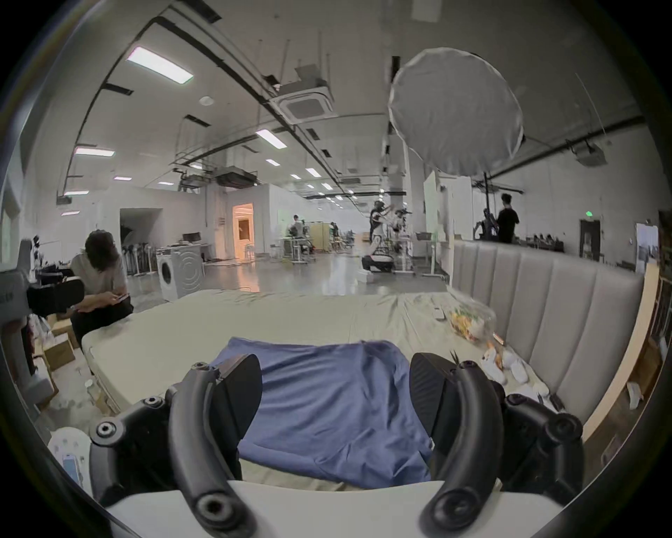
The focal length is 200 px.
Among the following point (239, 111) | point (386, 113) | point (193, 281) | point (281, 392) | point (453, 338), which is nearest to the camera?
point (281, 392)

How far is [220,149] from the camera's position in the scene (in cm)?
458.4

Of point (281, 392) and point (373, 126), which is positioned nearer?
point (281, 392)

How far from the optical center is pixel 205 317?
2.970ft

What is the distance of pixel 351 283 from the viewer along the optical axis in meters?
3.496

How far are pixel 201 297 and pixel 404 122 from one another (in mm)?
1881

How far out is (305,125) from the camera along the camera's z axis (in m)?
6.158

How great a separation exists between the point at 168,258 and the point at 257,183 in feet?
19.878

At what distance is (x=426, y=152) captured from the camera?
3.631 ft

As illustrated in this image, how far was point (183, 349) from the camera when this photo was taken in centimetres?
58.7

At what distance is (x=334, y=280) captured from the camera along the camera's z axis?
3812mm

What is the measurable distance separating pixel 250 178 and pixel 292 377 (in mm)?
8027

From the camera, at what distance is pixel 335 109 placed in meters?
2.984

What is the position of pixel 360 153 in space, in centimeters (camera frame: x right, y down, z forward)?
(101.8, -486.7, 742.8)

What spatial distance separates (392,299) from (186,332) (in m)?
1.115

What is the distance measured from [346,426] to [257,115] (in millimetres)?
7606

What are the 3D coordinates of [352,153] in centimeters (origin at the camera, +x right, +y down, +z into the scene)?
(70.0, -489.3, 751.7)

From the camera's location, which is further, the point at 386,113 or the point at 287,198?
the point at 287,198

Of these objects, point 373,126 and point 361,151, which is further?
point 361,151

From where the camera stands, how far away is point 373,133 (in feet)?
22.031

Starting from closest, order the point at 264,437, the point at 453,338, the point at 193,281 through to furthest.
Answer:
the point at 264,437, the point at 453,338, the point at 193,281

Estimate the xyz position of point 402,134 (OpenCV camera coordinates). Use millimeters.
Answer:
(452, -917, 1101)

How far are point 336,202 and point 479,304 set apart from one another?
7.470m
